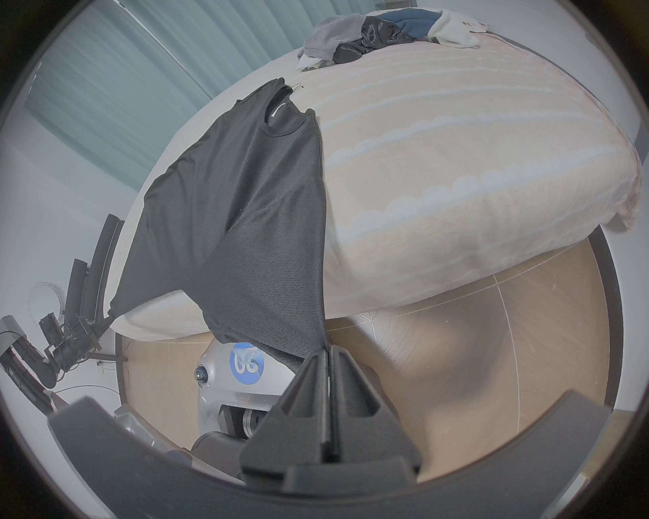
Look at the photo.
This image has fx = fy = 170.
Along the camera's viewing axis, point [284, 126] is 20.0 cm out.
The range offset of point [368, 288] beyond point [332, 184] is 3.0 cm.
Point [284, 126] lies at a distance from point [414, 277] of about 24.9 cm.
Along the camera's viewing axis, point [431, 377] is 37.0 cm out.
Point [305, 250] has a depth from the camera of 12.2 cm.
